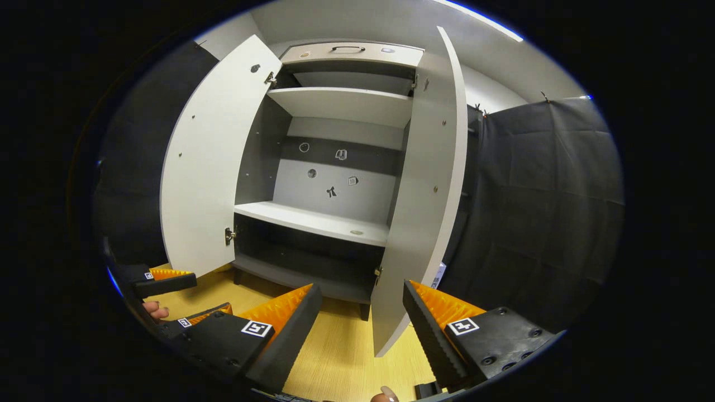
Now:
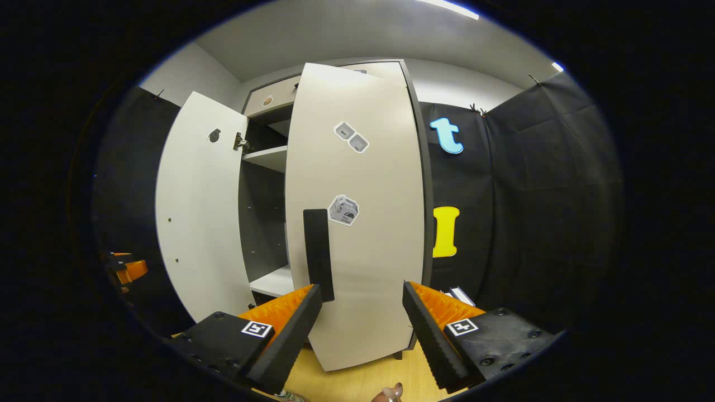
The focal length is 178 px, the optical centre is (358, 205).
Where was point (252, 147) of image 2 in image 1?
[276, 85]
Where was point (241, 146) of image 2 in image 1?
[270, 82]
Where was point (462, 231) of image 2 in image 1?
hidden
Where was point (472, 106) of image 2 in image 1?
[477, 105]
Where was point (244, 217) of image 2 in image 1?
[251, 141]
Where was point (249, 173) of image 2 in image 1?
[266, 105]
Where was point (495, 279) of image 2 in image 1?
[461, 264]
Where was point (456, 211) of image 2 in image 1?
hidden
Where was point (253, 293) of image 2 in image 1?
[234, 215]
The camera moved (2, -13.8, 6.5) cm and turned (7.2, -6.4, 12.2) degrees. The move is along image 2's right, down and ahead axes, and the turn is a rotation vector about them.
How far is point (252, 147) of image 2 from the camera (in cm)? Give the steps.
Same point in image 1: (276, 85)
Lens distortion: too large to triangulate
Estimated depth ≈ 47.8 cm
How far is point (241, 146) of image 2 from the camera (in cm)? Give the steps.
Same point in image 1: (270, 82)
Lens distortion: too large to triangulate
Estimated depth ≈ 42.3 cm
